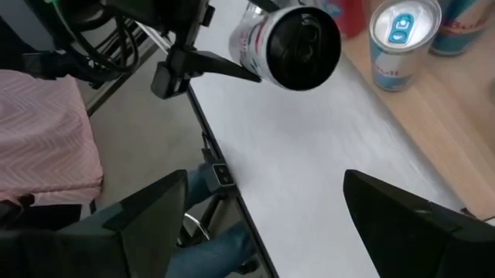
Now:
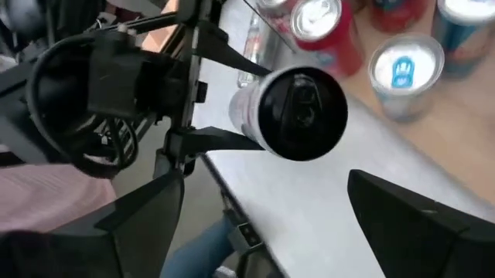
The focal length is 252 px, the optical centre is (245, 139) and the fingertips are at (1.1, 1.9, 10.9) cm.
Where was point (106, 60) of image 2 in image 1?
out of view
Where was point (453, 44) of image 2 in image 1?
[454, 13]
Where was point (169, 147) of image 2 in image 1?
[171, 62]
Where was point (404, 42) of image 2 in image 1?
[410, 1]
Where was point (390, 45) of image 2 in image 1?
[396, 1]
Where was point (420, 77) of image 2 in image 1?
[415, 35]
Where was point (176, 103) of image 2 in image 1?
[187, 19]
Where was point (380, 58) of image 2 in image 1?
[384, 11]
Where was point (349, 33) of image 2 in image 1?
out of view
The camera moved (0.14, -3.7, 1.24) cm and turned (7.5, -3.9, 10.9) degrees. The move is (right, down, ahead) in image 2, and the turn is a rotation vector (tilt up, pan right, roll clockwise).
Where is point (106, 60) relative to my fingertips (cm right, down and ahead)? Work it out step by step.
Match in image 1: out of view, so can't triangulate
Estimated depth ~ 15.8 cm
Right of the camera = (x - centre x) * depth / focal length = (106 - 245) * 15.8 / 252 = -8.7 cm
Down from the camera = (y - centre y) * depth / focal length = (60 - 139) * 15.8 / 252 = -5.0 cm
Offset = (right, down, depth) - fingertips = (-8.7, -5.0, 15.8) - (1.1, 1.9, 10.9) = (-9.8, -6.9, 4.9) cm
Would closing now pinch that exact spot? no
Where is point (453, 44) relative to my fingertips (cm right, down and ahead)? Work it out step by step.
Match in image 1: (454, 13)
Lens distortion: small
With the camera's turn undone = (454, 13) rotated by (-7.5, 3.9, -10.9) degrees = (444, 9)
Disparity in y = 9 - 44 = -35 px
Pixels from centre = 9 - 139 = -130 px
Depth = (focal length * move down - pixels from centre * move ahead) / disparity = (252 * (-3.7) - (-130) * 1.24) / (-35) = (-932.4 - (-161.2)) / (-35) = -771.2 / (-35) = 22.0 cm
Right of the camera ~ 18.5 cm
Down from the camera ~ -8.5 cm
Offset = (right, down, depth) - fingertips = (18.5, -8.5, 22.0) - (1.1, 1.9, 10.9) = (17.4, -10.4, 11.1) cm
Would closing now pinch that exact spot? no
